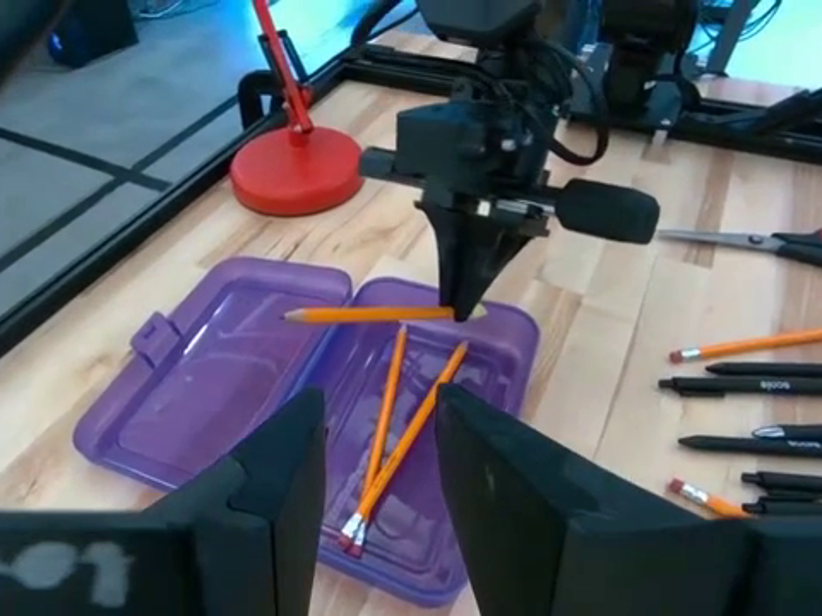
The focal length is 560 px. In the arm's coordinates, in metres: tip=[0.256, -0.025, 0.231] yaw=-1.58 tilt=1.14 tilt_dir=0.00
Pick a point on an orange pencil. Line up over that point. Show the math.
Orange pencil: at (358, 521)
Where the gripper would land: below the picture
Gap right in the picture ≈ 0.000 m
Gap up in the picture ≈ 0.086 m
Picture right, in the arm's axes = (cos(yaw), sin(yaw)) = (cos(-1.58), sin(-1.58)) = (-0.009, -1.000)
Picture up, in the arm's axes = (-sin(yaw), cos(yaw)) = (1.000, -0.009)
Move = gap right × picture right + gap up × picture up = 0.000 × (-0.009, -1.000) + 0.086 × (1.000, -0.009) = (0.086, -0.001) m
Target = tip + move = (0.256, -0.025) + (0.086, -0.001) = (0.342, -0.026) m
Length of the move = √(0.086² + (-0.001)²) = 0.086 m
Lined up before moving (within 0.02 m)? 0.086 ≥ 0.02, so no
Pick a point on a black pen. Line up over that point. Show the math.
Black pen: at (690, 385)
Where the gripper would land: below the picture
Gap right in the picture ≈ 0.237 m
Gap up in the picture ≈ 0.177 m
Picture right, in the arm's axes = (cos(yaw), sin(yaw)) = (cos(-1.58), sin(-1.58)) = (-0.009, -1.000)
Picture up, in the arm's axes = (-sin(yaw), cos(yaw)) = (1.000, -0.009)
Move = gap right × picture right + gap up × picture up = 0.237 × (-0.009, -1.000) + 0.177 × (1.000, -0.009) = (0.175, -0.239) m
Target = tip + move = (0.256, -0.025) + (0.175, -0.239) = (0.431, -0.264) m
Length of the move = √(0.175² + (-0.239)²) = 0.296 m
Lined up before moving (within 0.02 m)? 0.296 ≥ 0.02, so no
